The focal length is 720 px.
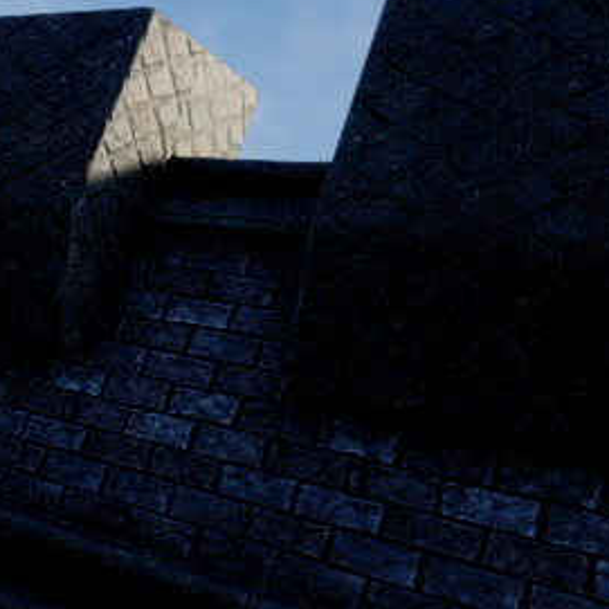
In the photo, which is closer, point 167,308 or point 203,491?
point 203,491

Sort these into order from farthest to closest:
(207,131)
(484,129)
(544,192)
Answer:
(207,131) > (484,129) > (544,192)

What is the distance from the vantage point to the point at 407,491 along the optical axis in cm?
284

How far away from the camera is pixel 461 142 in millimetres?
2882

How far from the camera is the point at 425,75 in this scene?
10.1ft

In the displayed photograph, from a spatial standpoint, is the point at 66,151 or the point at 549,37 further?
the point at 66,151

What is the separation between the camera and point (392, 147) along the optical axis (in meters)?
2.96

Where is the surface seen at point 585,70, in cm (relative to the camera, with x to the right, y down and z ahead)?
(100, -83, 288)

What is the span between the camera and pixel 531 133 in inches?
111

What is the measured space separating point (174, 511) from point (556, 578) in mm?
1546

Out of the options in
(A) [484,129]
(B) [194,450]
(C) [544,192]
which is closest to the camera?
(C) [544,192]

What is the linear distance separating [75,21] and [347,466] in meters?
2.75

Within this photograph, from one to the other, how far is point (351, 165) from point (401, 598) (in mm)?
1693

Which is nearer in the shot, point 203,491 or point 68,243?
point 203,491

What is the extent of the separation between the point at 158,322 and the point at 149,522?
39.4 inches

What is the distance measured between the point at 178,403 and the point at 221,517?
1.96 feet

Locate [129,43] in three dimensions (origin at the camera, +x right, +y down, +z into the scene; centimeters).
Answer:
(-90, -128, 371)

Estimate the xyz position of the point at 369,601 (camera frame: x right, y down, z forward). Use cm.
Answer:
(24, 114, 267)

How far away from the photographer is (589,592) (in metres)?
2.52

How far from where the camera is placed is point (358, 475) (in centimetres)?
292

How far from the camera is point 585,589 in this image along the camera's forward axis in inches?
99.3

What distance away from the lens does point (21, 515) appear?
3.19 m

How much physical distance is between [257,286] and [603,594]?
1925 mm
